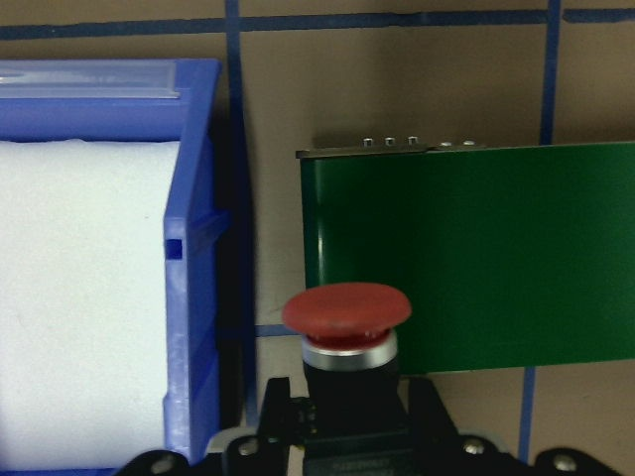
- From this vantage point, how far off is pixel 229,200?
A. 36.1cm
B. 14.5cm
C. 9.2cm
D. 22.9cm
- A
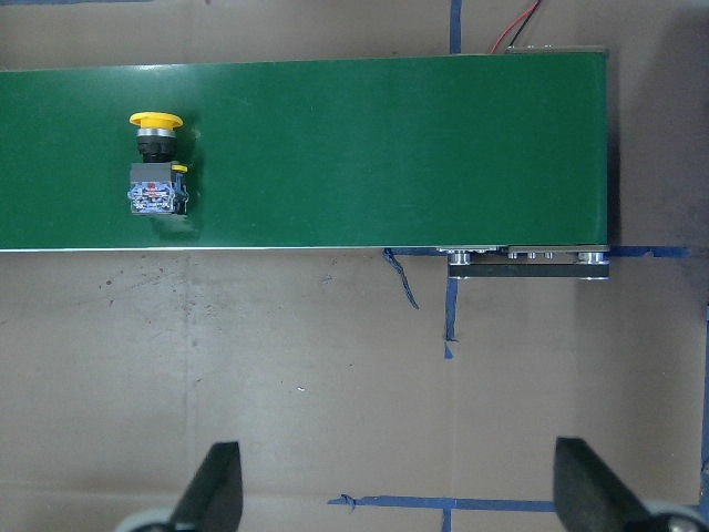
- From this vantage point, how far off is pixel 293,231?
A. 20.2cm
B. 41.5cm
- B
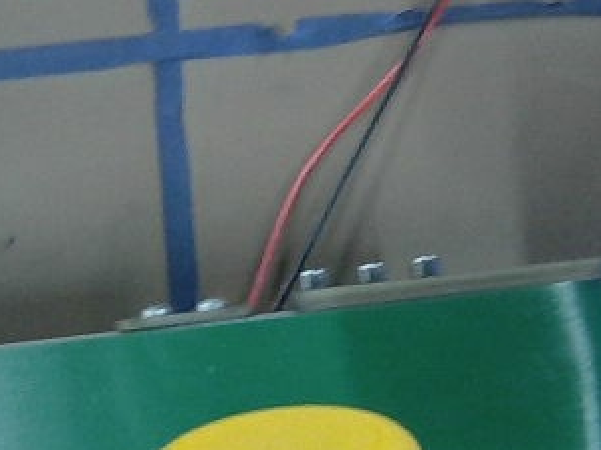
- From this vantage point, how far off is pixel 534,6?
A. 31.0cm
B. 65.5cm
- A
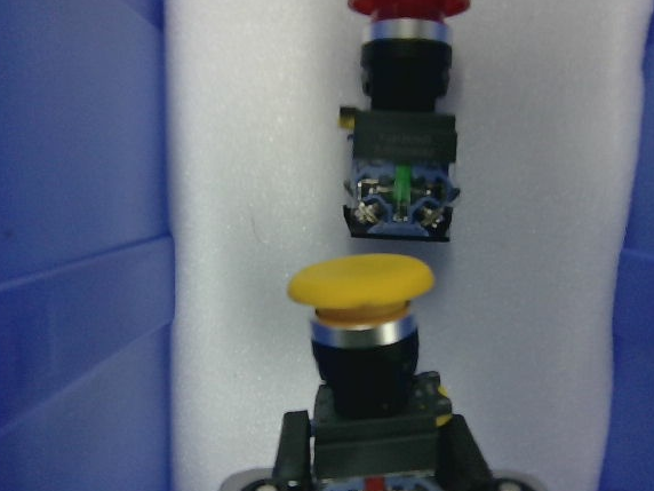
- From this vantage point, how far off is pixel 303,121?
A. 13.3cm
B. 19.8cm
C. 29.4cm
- B
